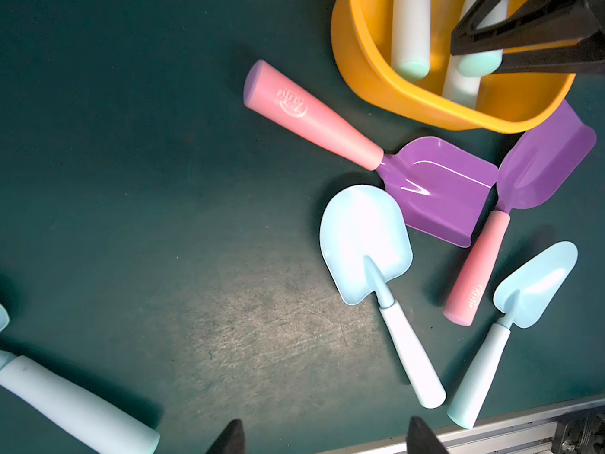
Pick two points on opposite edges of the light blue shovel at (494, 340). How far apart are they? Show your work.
Real size: about 19.3 cm
Endpoints: (448, 415), (556, 243)
Apparent size = sqrt((556 - 448)^2 + (415 - 243)^2) = 203 px
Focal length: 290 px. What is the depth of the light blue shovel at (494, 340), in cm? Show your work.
Depth = focal length * real size / apparent size = 290 * 19.3 / 203 = 27.6 cm
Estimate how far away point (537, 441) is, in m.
0.38
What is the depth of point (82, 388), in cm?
19.8
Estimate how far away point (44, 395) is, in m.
0.18
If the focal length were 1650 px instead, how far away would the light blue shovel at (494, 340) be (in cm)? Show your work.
Depth = focal length * real size / apparent size = 1650 * 19.3 / 203 = 156.9 cm
